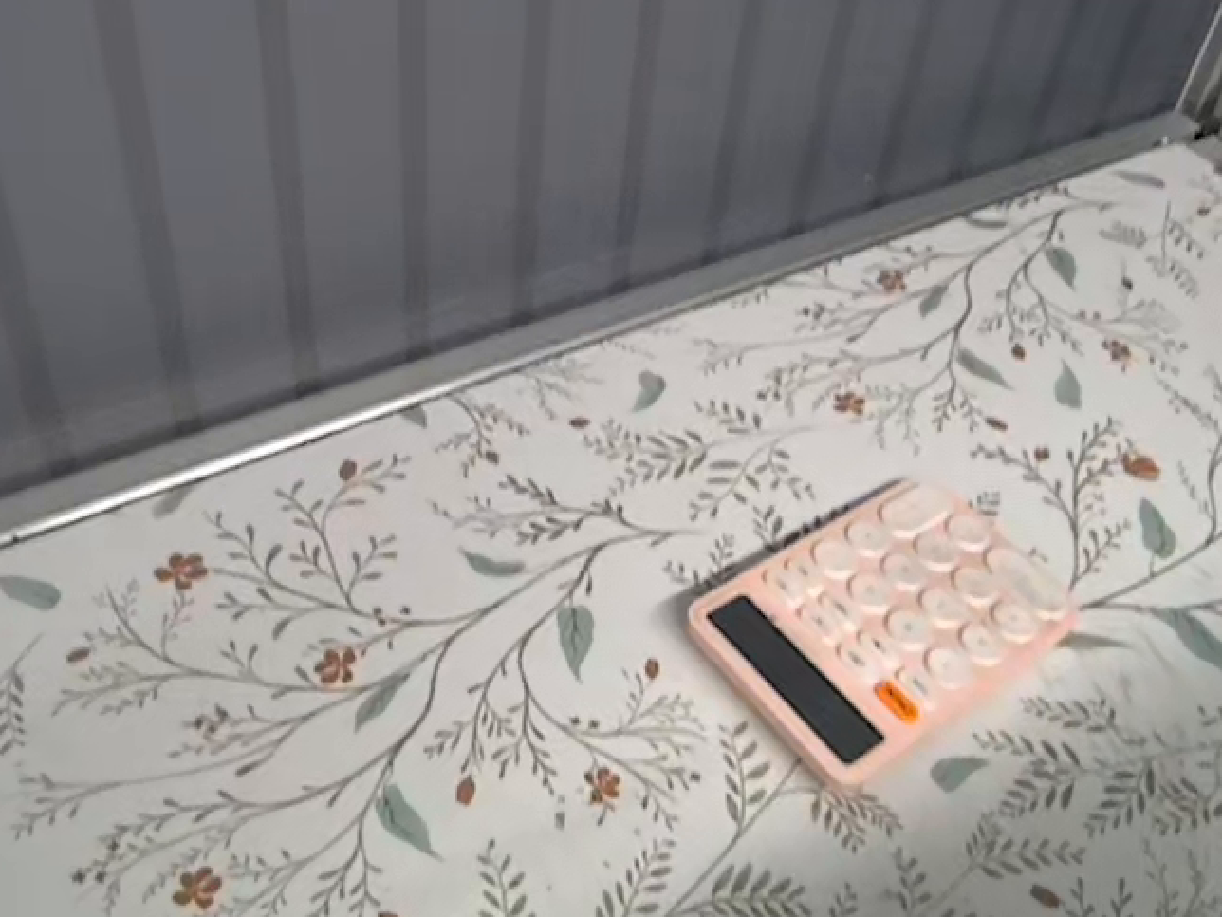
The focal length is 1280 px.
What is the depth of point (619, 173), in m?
0.606
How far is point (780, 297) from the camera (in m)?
0.626
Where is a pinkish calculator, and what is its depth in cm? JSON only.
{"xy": [890, 625], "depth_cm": 47.5}
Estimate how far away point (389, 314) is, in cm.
58.9
